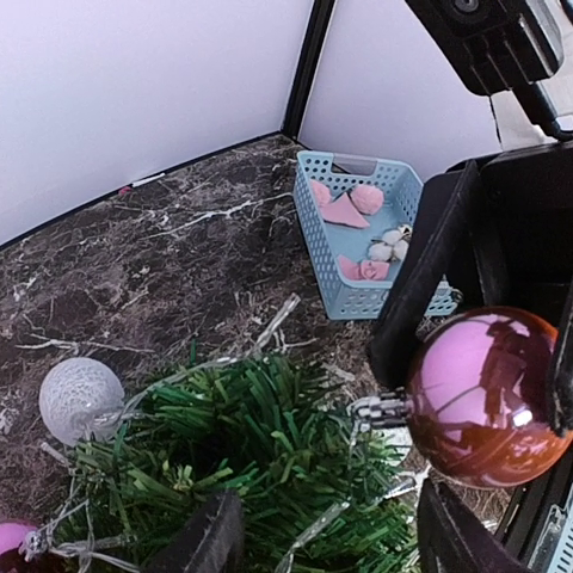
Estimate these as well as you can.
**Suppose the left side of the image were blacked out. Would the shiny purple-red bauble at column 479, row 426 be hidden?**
no

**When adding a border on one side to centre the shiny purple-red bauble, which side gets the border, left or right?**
right

